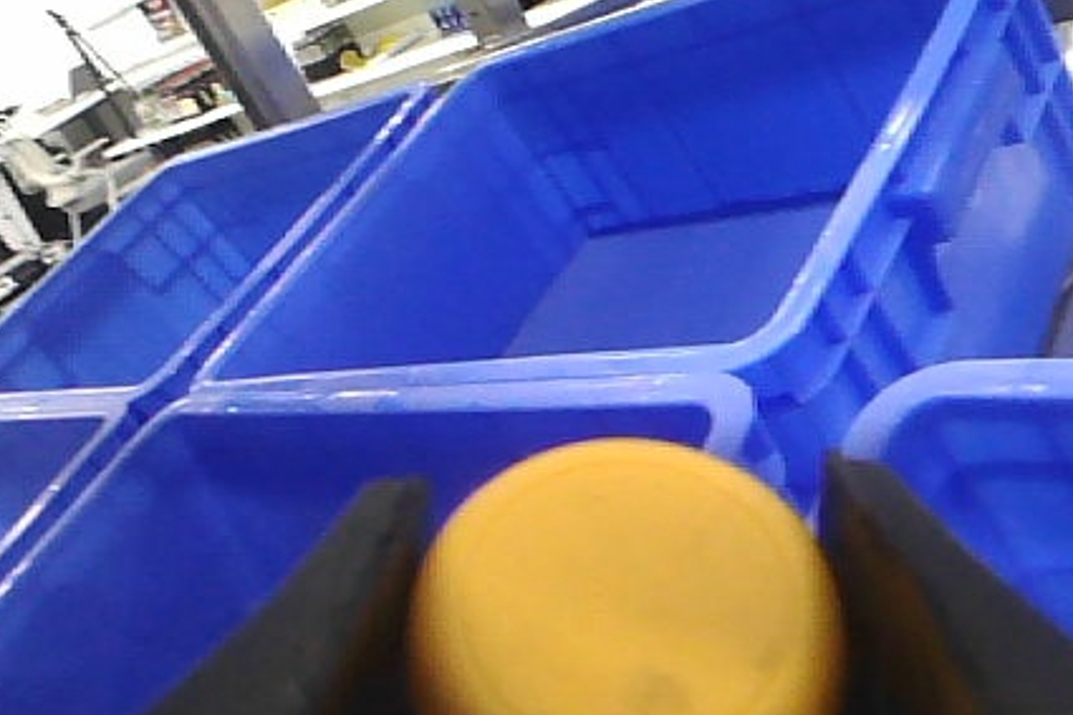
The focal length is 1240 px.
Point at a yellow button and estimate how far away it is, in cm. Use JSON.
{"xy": [627, 642], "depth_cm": 9.5}
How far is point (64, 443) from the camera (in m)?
0.812
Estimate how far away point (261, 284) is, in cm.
80.3
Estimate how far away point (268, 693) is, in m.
0.078
